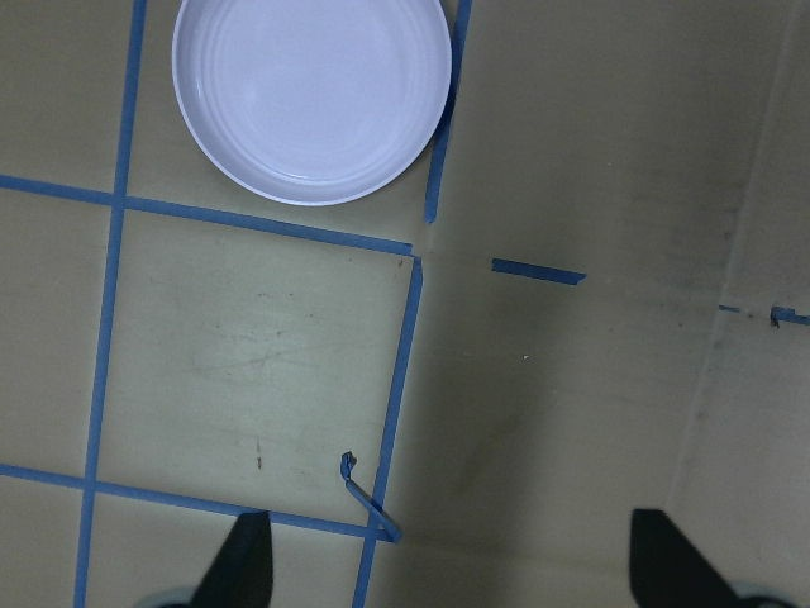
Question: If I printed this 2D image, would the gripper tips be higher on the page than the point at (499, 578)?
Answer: yes

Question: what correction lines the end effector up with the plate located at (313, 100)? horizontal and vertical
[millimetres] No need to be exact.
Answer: left by 84 millimetres and up by 181 millimetres

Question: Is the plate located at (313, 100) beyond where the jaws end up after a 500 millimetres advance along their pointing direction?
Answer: no

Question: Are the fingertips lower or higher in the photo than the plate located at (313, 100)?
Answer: lower

